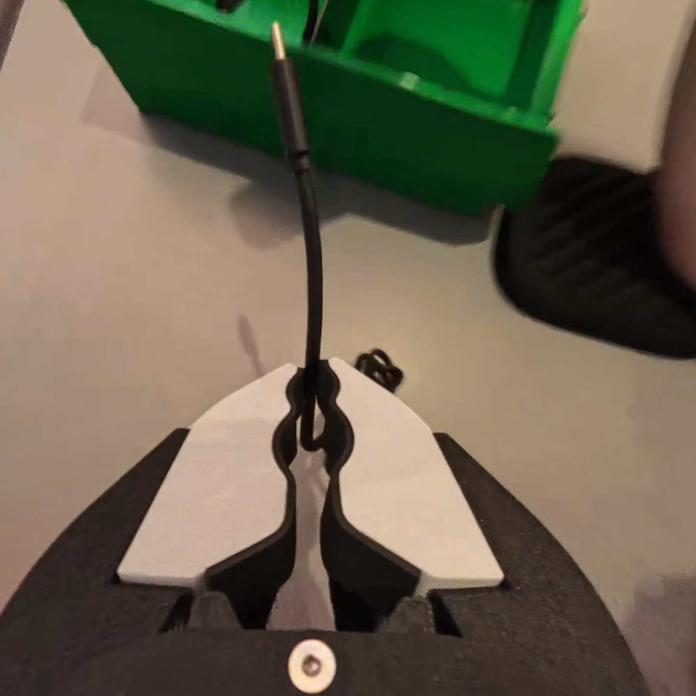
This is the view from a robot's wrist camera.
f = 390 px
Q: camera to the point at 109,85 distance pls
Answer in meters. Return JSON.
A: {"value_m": 0.302}
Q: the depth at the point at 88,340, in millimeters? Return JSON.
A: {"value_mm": 260}
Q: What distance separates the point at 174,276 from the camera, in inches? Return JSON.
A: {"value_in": 10.9}
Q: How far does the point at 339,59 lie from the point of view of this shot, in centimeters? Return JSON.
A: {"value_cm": 20.8}
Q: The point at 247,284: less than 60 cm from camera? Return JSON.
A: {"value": true}
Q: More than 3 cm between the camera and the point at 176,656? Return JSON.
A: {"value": true}
